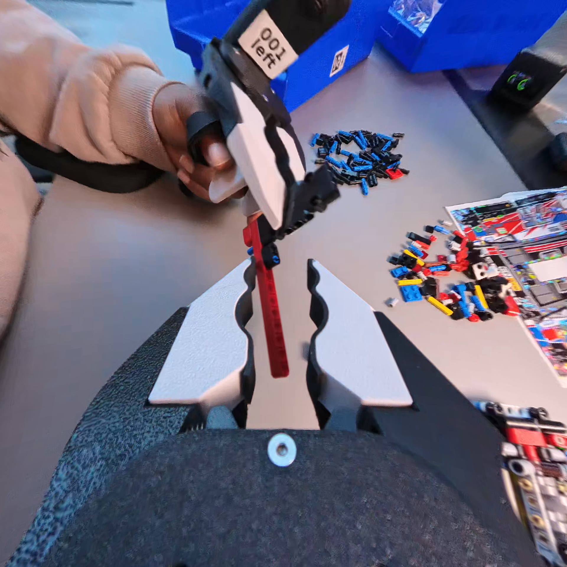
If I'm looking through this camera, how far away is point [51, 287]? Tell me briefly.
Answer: Somewhere near 20.9 centimeters.
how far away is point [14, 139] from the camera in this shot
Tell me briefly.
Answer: I'd say 26.4 centimeters.
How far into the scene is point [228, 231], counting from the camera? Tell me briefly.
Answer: Around 25.0 centimeters.
